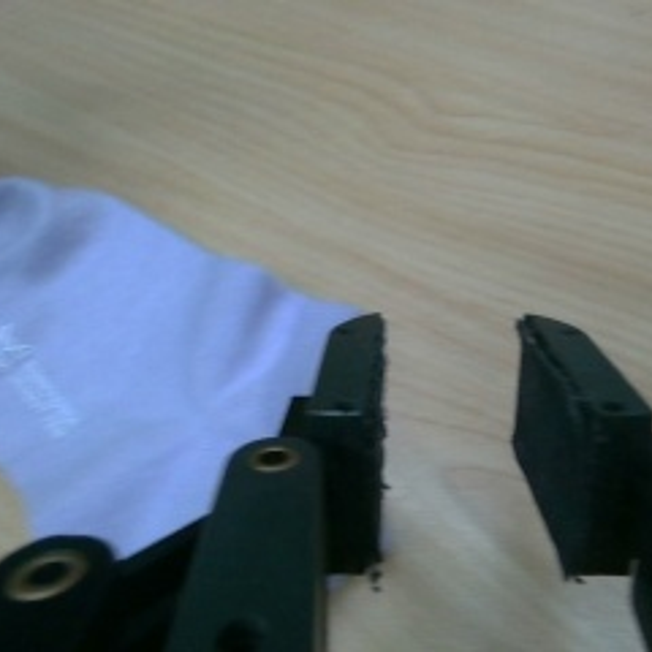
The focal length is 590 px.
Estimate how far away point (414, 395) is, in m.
0.153
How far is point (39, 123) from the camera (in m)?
0.254
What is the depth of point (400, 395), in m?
0.154
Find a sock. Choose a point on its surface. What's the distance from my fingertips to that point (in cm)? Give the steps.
Where the fingertips would meet: at (447, 360), depth ≈ 11.2 cm
Sock: at (82, 354), depth ≈ 17.3 cm
Forward = object depth - fingertip depth = 17.3 - 11.2 = 6.1 cm
Right of the fingertips ≈ -10.3 cm
Down from the fingertips ≈ 0.2 cm
Straight-line distance = sqrt(forward^2 + right^2 + down^2) = sqrt(6.1^2 + (-10.3)^2 + 0.2^2) = 12.0 cm
